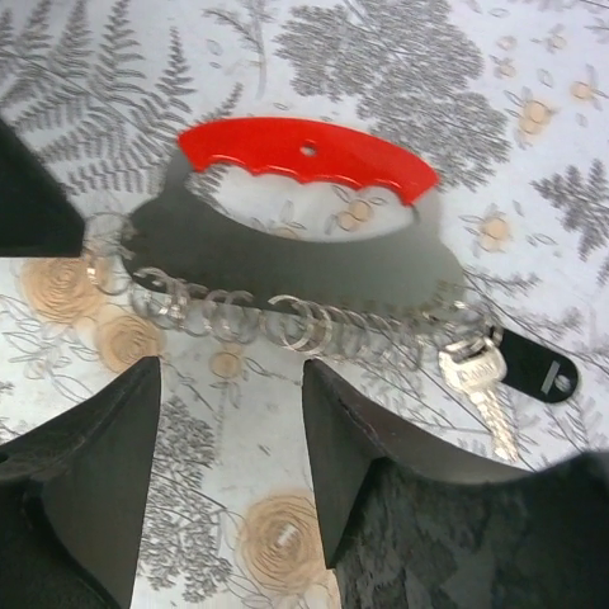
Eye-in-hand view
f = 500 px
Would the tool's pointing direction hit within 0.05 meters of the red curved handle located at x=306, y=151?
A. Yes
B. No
A. Yes
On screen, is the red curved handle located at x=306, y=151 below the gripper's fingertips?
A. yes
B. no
B. no
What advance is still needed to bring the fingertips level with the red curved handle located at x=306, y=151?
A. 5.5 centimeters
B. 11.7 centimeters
B. 11.7 centimeters
